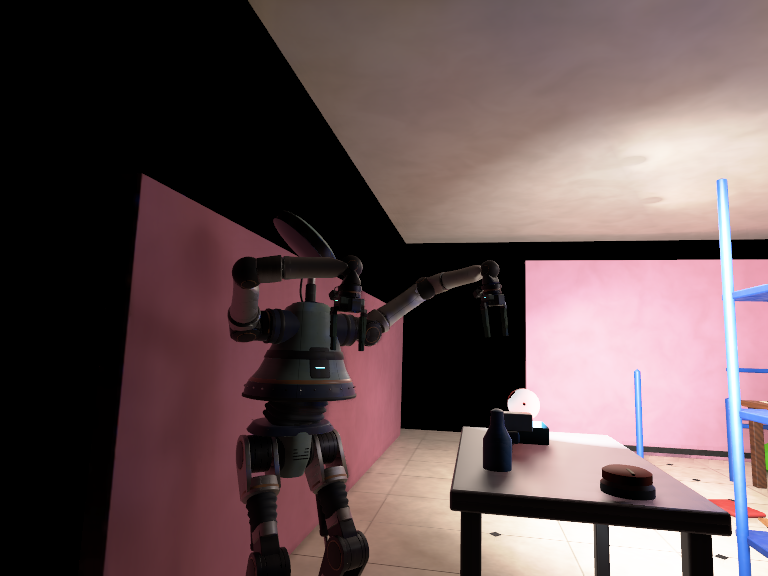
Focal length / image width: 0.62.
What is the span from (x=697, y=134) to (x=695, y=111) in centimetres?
35.6

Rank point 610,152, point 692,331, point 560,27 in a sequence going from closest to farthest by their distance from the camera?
1. point 560,27
2. point 610,152
3. point 692,331

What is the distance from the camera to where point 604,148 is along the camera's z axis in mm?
3383

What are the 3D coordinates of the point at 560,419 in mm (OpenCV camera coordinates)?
(2080, 1550, 5674)

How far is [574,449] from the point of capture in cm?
167.3

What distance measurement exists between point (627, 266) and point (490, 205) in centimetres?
216.8

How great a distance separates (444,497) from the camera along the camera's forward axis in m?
3.662

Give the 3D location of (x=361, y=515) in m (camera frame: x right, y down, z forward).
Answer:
(-0.150, 1.518, 3.212)

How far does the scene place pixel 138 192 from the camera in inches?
55.63

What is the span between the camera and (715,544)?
2.897 m

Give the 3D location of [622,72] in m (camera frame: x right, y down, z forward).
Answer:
(1.224, -1.106, 2.470)

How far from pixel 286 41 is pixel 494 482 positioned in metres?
2.127

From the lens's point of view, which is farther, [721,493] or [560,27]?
[721,493]

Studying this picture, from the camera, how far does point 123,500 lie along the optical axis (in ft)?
4.434

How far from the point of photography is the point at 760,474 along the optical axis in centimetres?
420.4

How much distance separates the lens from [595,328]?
5.731 m

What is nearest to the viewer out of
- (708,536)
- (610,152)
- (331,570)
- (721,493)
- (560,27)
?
(708,536)

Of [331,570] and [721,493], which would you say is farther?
[721,493]

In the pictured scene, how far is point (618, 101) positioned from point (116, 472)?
297.2cm

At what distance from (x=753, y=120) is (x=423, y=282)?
254.3cm

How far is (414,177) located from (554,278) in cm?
271.1

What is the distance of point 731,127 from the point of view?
9.910ft

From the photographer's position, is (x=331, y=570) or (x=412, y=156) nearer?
(x=331, y=570)
